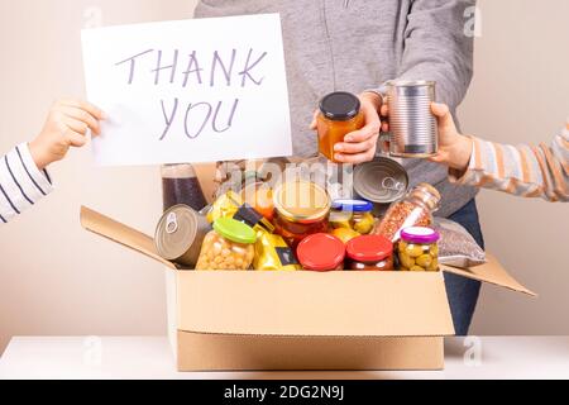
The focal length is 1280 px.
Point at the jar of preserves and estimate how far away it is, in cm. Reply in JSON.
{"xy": [338, 120], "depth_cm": 183.8}
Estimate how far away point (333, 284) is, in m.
1.72
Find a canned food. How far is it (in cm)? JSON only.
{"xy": [412, 119], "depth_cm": 183.1}
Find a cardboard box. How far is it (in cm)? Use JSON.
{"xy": [305, 314], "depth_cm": 171.0}
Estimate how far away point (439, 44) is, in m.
2.22
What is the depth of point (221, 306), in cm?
170.4
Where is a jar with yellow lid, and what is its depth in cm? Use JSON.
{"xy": [300, 210], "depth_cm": 180.9}
